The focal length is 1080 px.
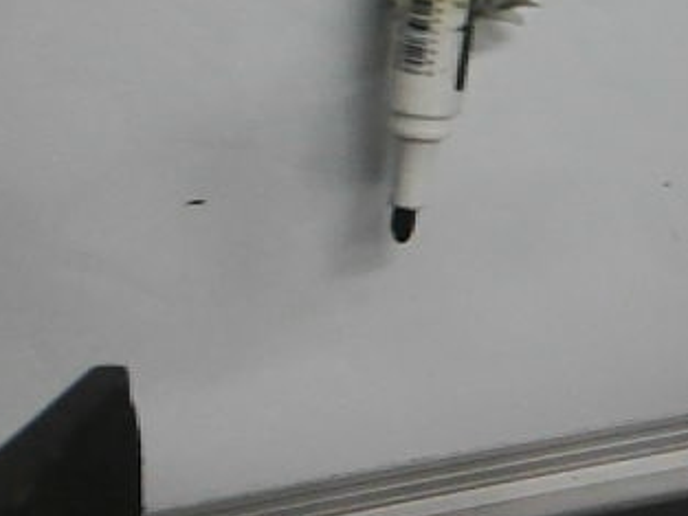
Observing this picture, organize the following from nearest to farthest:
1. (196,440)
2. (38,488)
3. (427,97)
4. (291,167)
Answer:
1. (38,488)
2. (427,97)
3. (291,167)
4. (196,440)

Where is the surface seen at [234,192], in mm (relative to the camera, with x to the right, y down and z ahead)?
(-22, -13, 216)

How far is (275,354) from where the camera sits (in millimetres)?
230

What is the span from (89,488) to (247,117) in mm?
120

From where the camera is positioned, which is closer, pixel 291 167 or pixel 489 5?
pixel 489 5

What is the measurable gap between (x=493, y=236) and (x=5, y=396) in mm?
103

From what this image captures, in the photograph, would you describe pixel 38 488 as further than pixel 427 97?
No

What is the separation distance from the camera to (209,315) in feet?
0.740

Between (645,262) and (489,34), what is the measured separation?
2.42 inches

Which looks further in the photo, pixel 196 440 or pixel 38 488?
pixel 196 440

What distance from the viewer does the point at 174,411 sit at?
0.765ft

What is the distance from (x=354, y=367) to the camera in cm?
23.3

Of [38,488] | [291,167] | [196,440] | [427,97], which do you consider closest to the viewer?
[38,488]

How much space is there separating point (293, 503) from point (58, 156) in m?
0.091

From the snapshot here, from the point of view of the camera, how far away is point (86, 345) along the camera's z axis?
22.6 centimetres

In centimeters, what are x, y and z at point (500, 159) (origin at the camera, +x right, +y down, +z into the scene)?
(3.2, -2.0, 21.8)

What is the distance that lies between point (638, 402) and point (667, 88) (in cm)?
7.2

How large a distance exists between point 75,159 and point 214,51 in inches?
1.32

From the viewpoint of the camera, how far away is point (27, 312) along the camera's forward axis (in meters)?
0.222

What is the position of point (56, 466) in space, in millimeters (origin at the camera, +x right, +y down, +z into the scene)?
(-23, 17, 94)

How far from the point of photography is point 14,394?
22.8 centimetres

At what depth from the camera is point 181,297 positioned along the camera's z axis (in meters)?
0.224

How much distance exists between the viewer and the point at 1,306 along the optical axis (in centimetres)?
22.1
